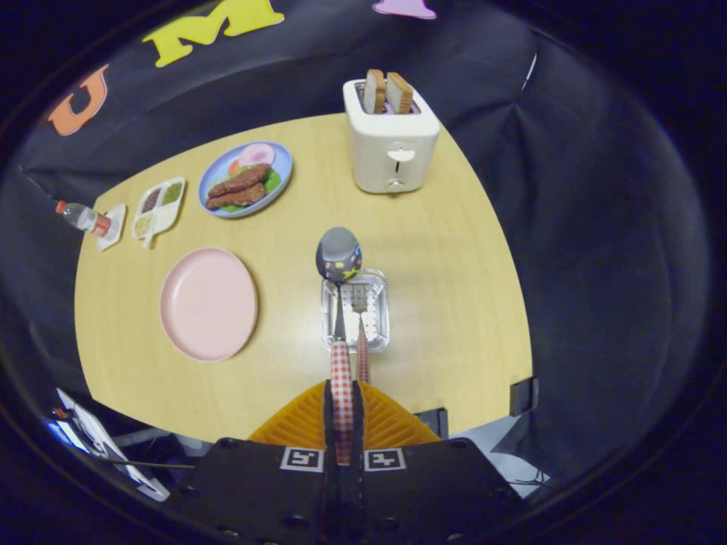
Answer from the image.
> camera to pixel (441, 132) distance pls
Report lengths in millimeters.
491
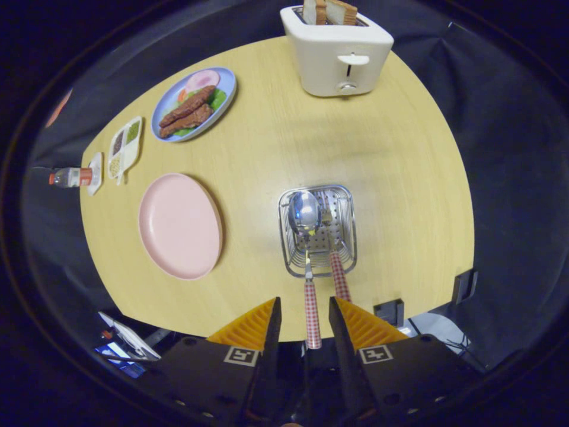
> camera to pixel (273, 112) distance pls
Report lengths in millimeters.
286
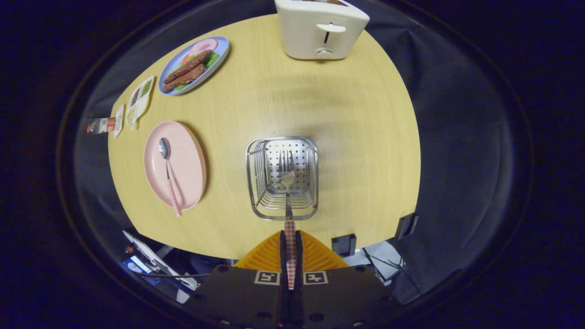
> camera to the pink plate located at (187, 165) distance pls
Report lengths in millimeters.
236
